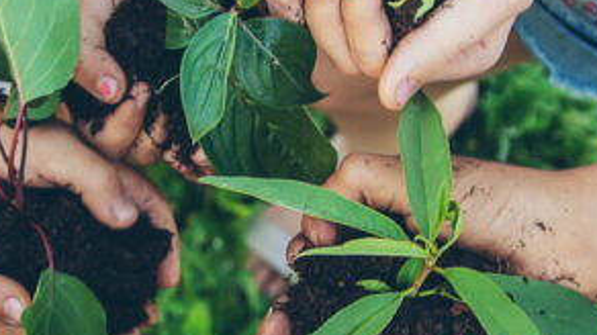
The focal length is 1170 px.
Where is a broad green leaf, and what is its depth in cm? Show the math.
Pixel: (313, 203)
Opposite edges: (201, 180), (405, 231)
Apparent span = sqrt((405 - 201)**2 + (231 - 180)**2) = 210 px
Physical span ~ 7.8 cm
Depth = focal length * physical span / apparent span = 1170 * 7.8 / 210 = 43.5 cm
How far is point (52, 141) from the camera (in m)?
0.562
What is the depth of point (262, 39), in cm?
48.7
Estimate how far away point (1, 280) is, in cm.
54.8
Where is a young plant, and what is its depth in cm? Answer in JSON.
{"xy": [31, 99], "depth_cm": 50.4}
